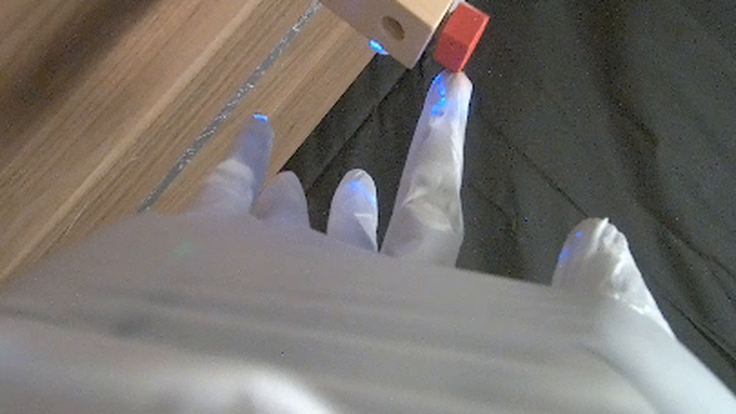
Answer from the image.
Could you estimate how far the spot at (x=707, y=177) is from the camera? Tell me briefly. It's roughly 65cm from the lens.
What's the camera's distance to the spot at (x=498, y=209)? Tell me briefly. Estimated at 64cm.
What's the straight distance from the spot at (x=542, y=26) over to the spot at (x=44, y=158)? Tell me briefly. Around 69cm, point to point.
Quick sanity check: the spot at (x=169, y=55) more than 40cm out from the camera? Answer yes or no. no
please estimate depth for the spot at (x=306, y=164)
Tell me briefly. 63cm from the camera.
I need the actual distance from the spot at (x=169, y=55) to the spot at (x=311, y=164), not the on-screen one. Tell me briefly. It's about 37cm.
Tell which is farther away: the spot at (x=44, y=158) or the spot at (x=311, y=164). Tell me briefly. My answer is the spot at (x=311, y=164).
